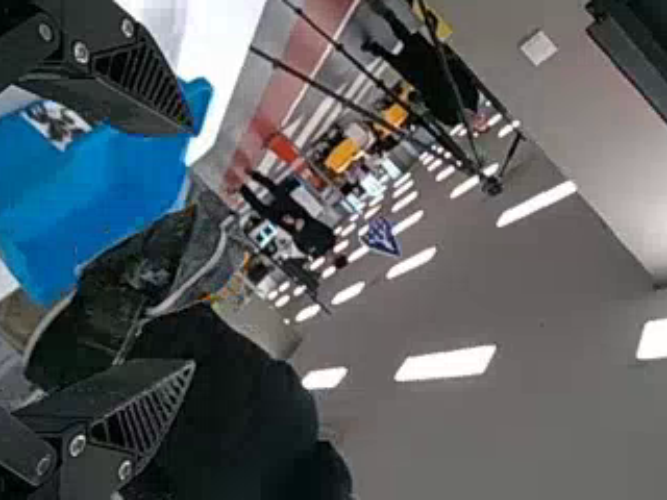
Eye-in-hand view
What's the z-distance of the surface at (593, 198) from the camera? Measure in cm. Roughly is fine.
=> ~247 cm
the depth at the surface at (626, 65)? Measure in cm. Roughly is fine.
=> ~139 cm
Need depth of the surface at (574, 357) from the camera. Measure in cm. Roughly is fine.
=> ~264 cm
